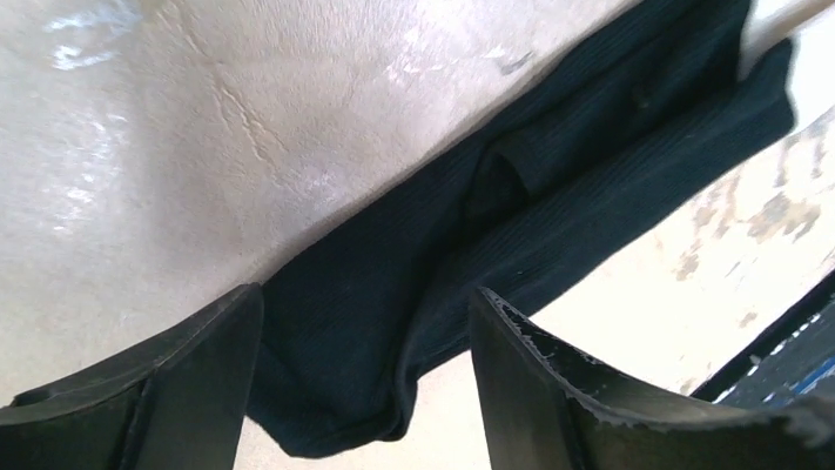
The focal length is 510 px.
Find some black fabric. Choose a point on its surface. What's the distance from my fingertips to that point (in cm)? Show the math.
Where the fingertips would meet: pixel (364, 293), depth ≈ 14.8 cm
Black fabric: pixel (640, 121), depth ≈ 16.4 cm
Ahead = object depth − fingertip depth = 16.4 − 14.8 = 1.6 cm
Right of the fingertips ≈ 8.9 cm
Down from the fingertips ≈ -5.3 cm
Total distance = √(ahead² + right² + down²) = √(1.6² + 8.9² + (-5.3)²) = 10.5 cm
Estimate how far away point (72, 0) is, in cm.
11.7
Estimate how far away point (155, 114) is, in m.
0.135
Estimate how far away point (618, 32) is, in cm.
15.9
